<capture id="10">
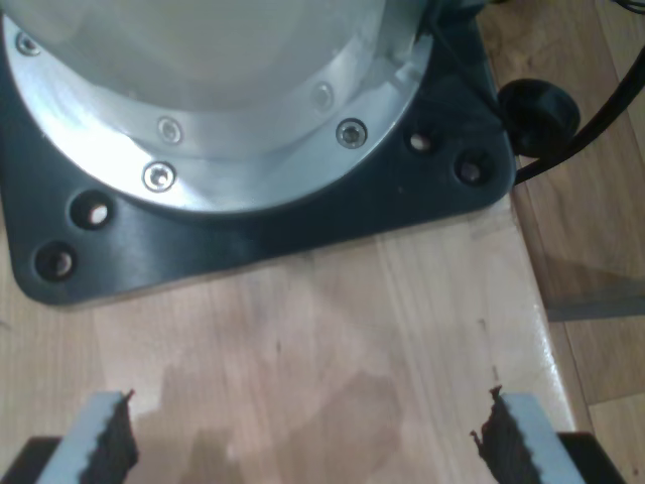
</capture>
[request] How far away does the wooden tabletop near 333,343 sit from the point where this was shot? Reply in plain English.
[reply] 175 millimeters or so.
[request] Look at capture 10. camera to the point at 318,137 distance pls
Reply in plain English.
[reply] 168 millimeters from the camera.
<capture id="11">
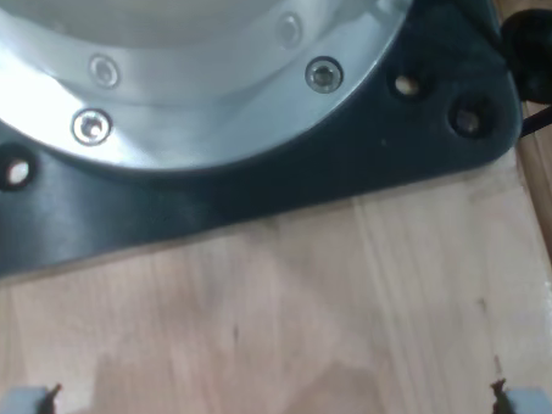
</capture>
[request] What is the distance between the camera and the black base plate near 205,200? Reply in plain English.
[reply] I'd estimate 175 millimeters.
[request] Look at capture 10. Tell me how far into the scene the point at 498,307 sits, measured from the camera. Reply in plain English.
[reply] It's roughly 177 millimeters from the lens.
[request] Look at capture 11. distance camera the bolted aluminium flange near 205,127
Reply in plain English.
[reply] Looks like 166 millimeters.
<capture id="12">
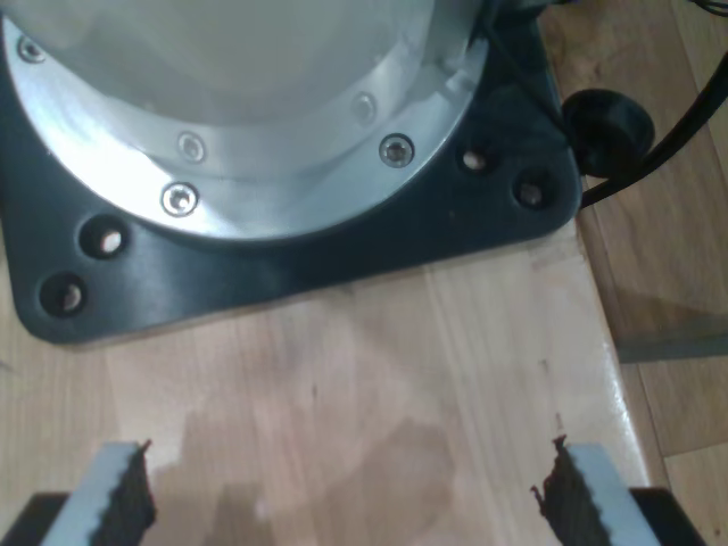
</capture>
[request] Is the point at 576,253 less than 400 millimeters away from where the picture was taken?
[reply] Yes
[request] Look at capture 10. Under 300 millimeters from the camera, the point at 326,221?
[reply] Yes
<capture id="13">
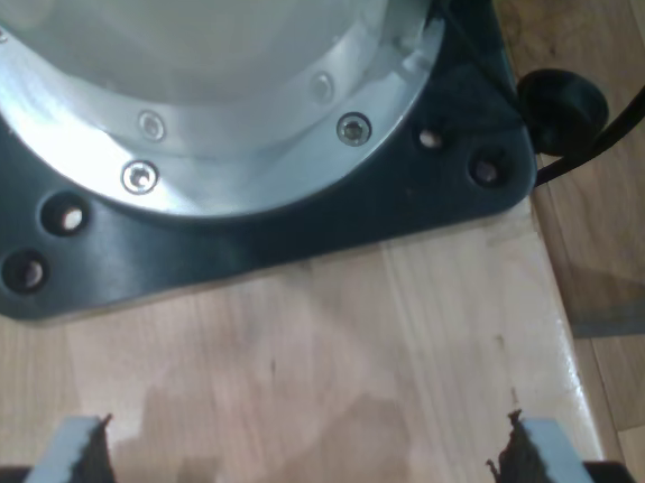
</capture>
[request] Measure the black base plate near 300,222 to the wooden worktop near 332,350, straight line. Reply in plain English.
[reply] I'd say 34 millimeters.
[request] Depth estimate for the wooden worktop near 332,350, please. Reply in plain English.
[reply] Around 175 millimeters.
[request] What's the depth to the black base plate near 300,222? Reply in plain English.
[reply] Approximately 176 millimeters.
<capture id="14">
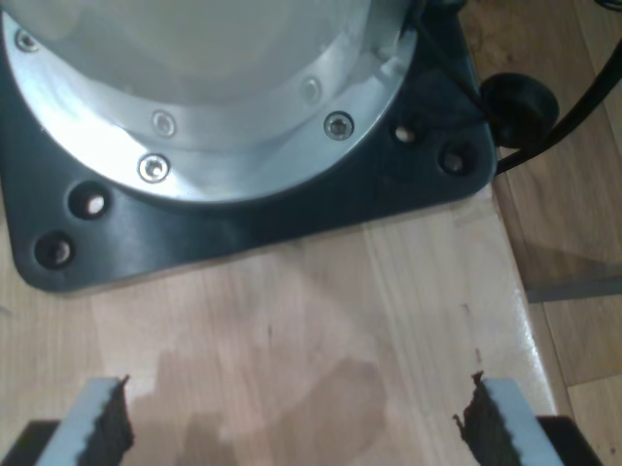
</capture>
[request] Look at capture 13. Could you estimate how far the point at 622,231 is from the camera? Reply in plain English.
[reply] Roughly 894 millimeters from the viewpoint.
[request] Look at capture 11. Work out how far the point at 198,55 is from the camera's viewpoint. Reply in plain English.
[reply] The point at 198,55 sits about 154 millimeters away.
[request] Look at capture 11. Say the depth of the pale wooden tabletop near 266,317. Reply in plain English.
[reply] Its depth is about 175 millimeters.
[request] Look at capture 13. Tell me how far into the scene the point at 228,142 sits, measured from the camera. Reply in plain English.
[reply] The point at 228,142 sits about 164 millimeters away.
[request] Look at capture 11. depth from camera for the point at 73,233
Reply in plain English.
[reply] It's about 174 millimeters away.
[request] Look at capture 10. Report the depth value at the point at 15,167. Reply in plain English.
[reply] 175 millimeters.
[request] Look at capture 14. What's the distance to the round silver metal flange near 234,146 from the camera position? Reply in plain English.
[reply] The round silver metal flange near 234,146 sits about 165 millimeters away.
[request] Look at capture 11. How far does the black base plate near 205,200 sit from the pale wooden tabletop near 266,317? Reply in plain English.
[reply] Roughly 31 millimeters in a straight line.
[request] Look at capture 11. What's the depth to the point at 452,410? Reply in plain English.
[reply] I'd say 172 millimeters.
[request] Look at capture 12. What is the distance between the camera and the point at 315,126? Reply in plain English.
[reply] I'd estimate 157 millimeters.
